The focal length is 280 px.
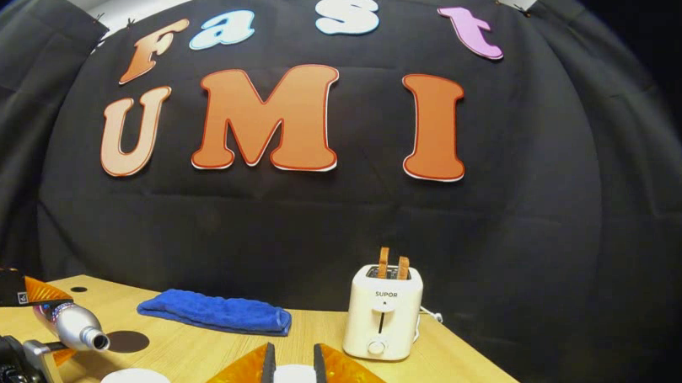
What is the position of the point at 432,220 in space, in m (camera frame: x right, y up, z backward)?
(0.209, -0.069, -0.582)

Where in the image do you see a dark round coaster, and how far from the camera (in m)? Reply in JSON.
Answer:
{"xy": [127, 342], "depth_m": 0.304}

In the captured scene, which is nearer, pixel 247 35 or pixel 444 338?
pixel 444 338

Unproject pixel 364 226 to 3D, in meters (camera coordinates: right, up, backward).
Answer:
(0.054, -0.089, -0.605)

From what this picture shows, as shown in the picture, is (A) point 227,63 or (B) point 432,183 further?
(A) point 227,63

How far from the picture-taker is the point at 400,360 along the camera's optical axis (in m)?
0.368

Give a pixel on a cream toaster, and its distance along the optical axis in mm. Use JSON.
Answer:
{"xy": [381, 313], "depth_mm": 375}

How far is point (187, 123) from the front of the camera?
656mm

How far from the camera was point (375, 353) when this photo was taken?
364 mm

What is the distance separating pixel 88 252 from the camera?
1.964 ft

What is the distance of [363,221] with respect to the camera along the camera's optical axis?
60.5 centimetres

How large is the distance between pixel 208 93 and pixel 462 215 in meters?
0.753

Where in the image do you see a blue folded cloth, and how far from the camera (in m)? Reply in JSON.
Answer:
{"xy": [214, 311], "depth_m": 0.497}

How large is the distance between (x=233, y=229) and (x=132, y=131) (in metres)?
0.529

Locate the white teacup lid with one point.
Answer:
[294, 380]

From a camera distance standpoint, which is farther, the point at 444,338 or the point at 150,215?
the point at 150,215

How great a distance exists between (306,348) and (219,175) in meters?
0.503

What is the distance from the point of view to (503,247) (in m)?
0.543

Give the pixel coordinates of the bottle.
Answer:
[76,327]

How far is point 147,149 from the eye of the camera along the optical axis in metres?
0.648

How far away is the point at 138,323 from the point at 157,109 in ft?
2.310

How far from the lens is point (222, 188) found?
0.630 meters
